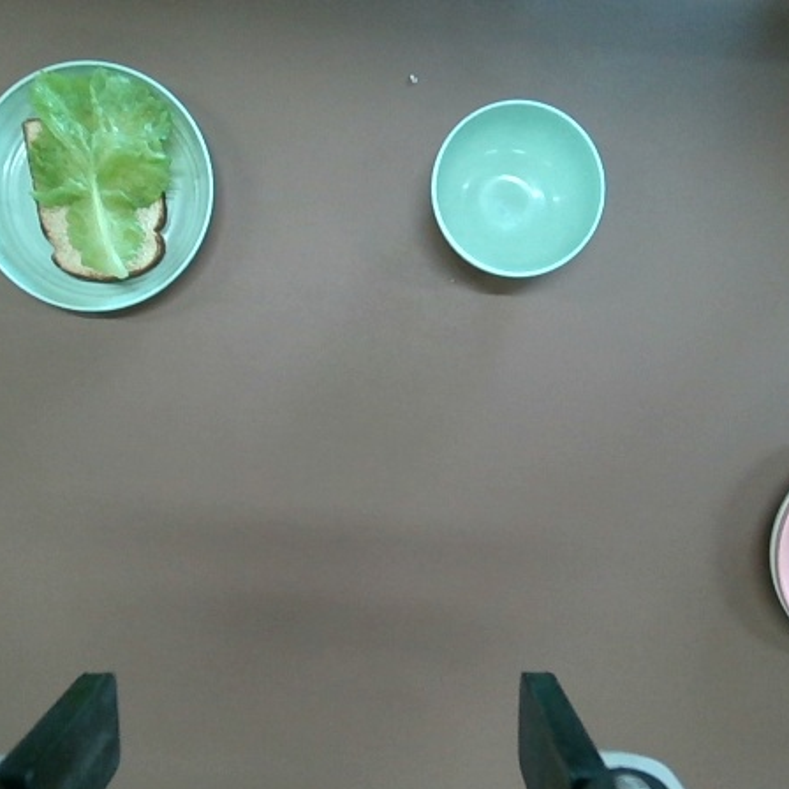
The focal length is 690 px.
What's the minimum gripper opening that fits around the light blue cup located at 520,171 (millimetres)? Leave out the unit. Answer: 134
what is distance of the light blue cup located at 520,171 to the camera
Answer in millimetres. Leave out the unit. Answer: 556
